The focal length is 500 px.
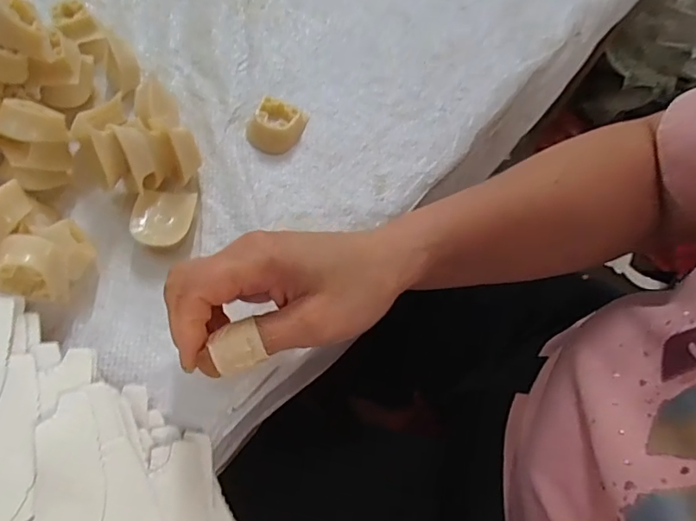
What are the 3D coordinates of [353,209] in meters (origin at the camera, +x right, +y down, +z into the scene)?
(0.001, -0.035, 0.354)

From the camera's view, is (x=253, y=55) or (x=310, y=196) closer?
(x=310, y=196)

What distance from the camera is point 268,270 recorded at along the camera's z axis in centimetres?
21.5

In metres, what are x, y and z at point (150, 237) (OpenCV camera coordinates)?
(-0.125, -0.014, 0.302)

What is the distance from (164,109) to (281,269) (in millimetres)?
205

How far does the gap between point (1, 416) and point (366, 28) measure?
401 mm

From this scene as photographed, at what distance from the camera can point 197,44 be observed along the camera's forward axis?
1.336 feet

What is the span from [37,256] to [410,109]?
288mm

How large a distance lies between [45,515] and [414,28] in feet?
1.46

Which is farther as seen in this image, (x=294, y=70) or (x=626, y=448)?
(x=294, y=70)

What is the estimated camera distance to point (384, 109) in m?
0.41

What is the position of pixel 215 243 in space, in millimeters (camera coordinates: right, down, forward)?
(-89, -11, 324)

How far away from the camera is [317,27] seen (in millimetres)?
442

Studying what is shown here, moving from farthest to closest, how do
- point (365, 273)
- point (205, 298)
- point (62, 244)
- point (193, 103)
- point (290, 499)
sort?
point (193, 103), point (290, 499), point (62, 244), point (365, 273), point (205, 298)

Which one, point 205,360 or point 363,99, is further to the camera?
point 363,99

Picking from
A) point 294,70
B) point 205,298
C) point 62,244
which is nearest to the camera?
point 205,298

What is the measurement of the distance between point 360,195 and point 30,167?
21.7cm

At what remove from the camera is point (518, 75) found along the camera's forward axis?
1.454 feet

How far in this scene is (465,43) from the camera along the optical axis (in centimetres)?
45.6

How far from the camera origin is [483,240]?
0.27 metres

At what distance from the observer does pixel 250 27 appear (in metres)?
0.43

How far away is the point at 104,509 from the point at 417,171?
11.59 inches

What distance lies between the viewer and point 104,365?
274mm
